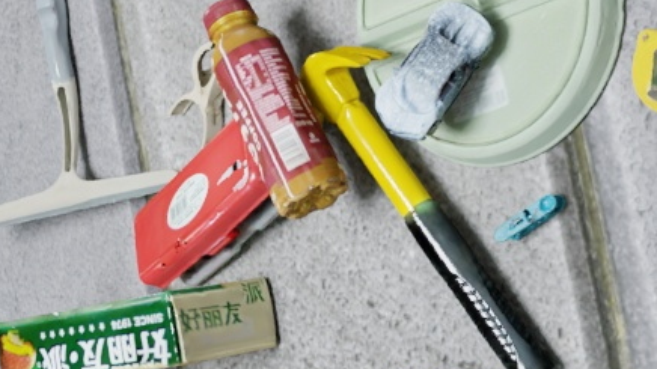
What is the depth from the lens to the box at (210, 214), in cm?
114.7
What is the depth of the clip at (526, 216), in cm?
98.3
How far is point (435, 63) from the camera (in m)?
0.953
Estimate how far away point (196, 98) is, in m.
1.146
